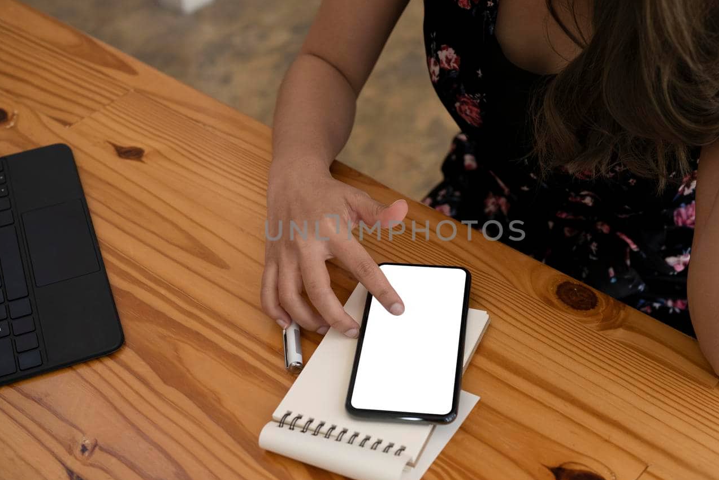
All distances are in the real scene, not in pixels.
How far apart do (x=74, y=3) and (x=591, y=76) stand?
2038 mm

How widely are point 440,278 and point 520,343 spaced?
97mm

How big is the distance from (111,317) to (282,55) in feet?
5.39

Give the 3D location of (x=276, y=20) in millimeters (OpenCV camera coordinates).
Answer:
(-242, -638, 2397)

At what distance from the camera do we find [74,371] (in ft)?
2.37

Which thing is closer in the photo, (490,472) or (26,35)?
(490,472)

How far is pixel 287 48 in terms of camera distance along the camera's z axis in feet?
7.58

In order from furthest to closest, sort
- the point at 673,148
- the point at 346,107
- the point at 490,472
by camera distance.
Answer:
the point at 346,107, the point at 673,148, the point at 490,472

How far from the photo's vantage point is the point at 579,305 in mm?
756

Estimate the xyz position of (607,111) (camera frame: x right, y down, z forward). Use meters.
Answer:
(0.24, -0.12, 0.79)

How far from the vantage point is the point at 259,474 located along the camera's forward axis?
0.65 metres

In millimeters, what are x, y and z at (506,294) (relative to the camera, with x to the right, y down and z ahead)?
(138, 51, 767)

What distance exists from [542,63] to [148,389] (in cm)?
54

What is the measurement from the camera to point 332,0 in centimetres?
98

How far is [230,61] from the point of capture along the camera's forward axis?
7.45 feet

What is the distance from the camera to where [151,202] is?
865 millimetres

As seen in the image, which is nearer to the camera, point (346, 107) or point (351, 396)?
point (351, 396)

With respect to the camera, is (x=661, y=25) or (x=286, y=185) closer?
(x=661, y=25)

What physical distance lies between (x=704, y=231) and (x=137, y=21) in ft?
6.49

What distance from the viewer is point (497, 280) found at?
781 mm

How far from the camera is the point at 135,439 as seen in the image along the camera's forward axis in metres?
0.67

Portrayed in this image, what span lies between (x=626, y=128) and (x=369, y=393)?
1.14 ft

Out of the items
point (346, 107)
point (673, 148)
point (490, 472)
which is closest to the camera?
point (490, 472)
